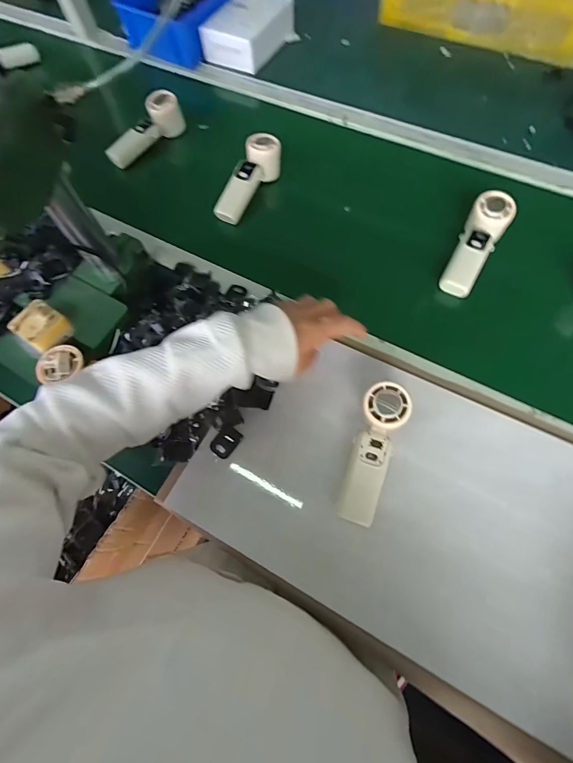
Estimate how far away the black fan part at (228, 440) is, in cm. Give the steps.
Endpoints: (235, 428), (215, 455)
Real size ≈ 4.4 cm
Size in pixels = √((235 − 215)² + (455 − 428)²) = 34 px
Focal length ≈ 380 px
Depth = focal length × real size / size in pixels = 380 × 4.4 / 34 = 49.2 cm
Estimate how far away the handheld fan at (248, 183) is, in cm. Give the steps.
Endpoints: (273, 135), (230, 224)
Real size ≈ 17.1 cm
Size in pixels = √((273 − 230)² + (224 − 135)²) = 99 px
Depth = focal length × real size / size in pixels = 380 × 17.1 / 99 = 65.6 cm
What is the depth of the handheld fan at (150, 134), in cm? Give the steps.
Endpoints: (105, 152), (180, 106)
Real size ≈ 16.7 cm
Size in pixels = √((180 − 105)² + (152 − 106)²) = 88 px
Depth = focal length × real size / size in pixels = 380 × 16.7 / 88 = 72.1 cm
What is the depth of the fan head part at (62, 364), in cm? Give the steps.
Endpoints: (36, 364), (84, 364)
Real size ≈ 6.2 cm
Size in pixels = 84 − 36 = 48 px
Depth = focal length × real size / size in pixels = 380 × 6.2 / 48 = 49.1 cm
